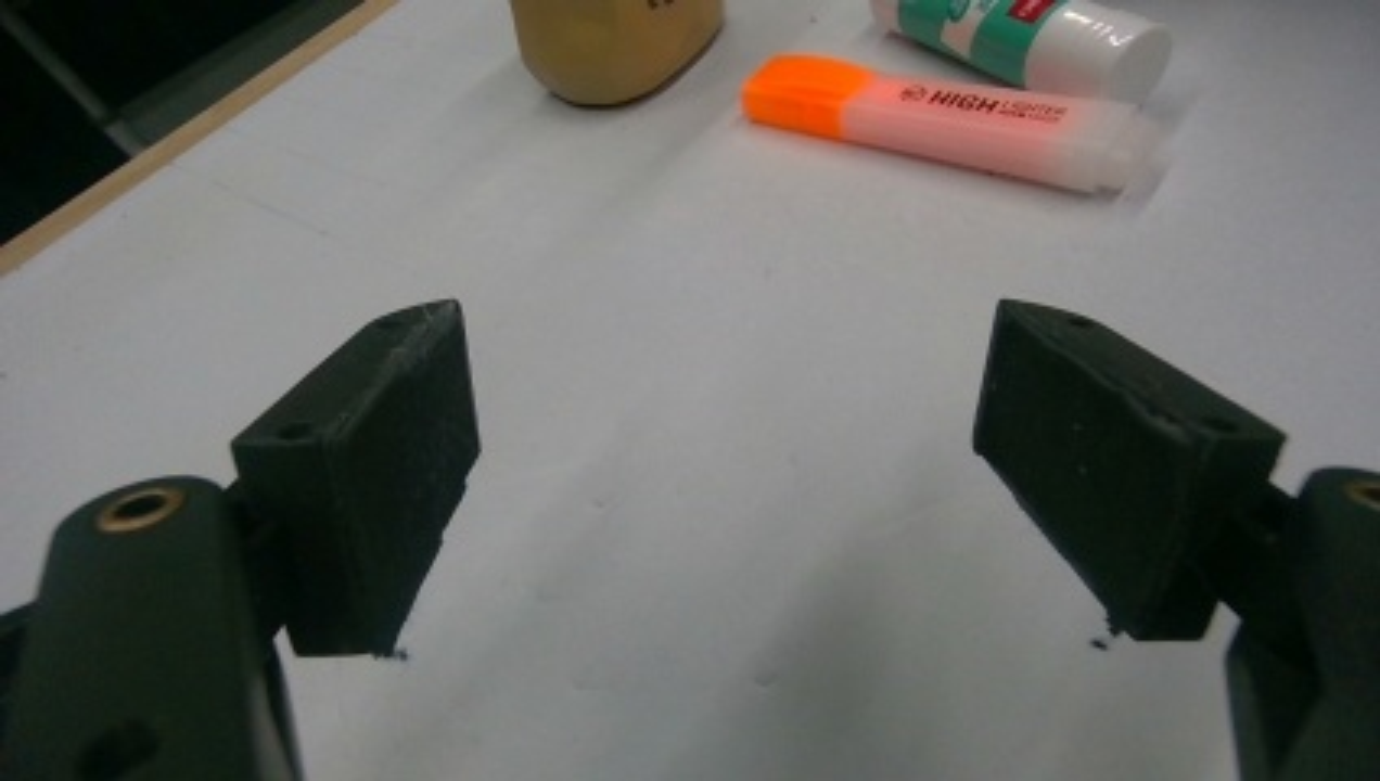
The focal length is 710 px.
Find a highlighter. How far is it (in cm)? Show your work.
Location: (952, 125)
Edge pixels: (742, 91), (1151, 155)
Span in pixels = √((1151 - 742)² + (155 - 91)²) = 414 px
Actual span ≈ 12.0 cm
Depth = focal length × actual span / span in pixels = 710 × 12.0 / 414 = 20.6 cm
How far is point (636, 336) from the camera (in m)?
0.19
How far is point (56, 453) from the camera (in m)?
0.22
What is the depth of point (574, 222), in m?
0.23
